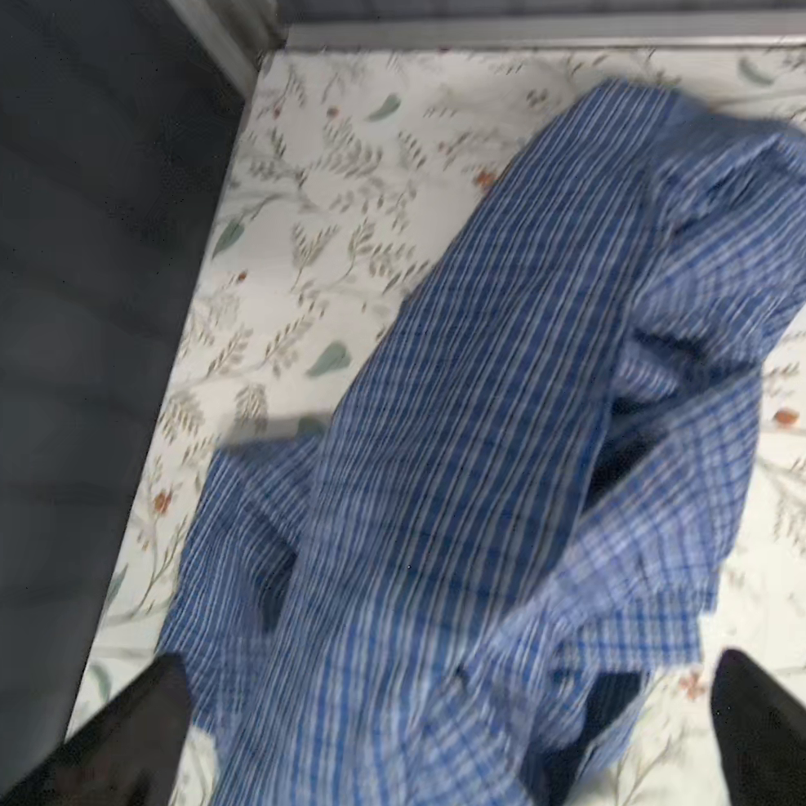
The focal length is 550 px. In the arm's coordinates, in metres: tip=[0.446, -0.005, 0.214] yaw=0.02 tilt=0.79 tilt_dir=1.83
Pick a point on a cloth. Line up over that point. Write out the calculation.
Cloth: pixel (456, 561)
Going straight down, the gripper lands at: (493, 636)
Offset right in the image ~ -0.012 m
Offset up in the image ~ 0.018 m
Image right, in the arm's axes = (cos(yaw), sin(yaw)) = (cos(0.02), sin(0.02)) = (1.000, 0.020)
Image up, in the arm's axes = (-sin(yaw), cos(yaw)) = (-0.020, 1.000)
Move = offset right * image right + offset up * image up = -0.012 * (1.000, 0.020) + 0.018 * (-0.020, 1.000) = (-0.012, 0.018) m
Target = tip + move = (0.446, -0.005) + (-0.012, 0.018) = (0.434, 0.013) m
Distance to move = sqrt((-0.012)**2 + 0.018**2) = 0.022 m
Lined up before the move (within 0.02 m)? 0.022 >= 0.02, so no
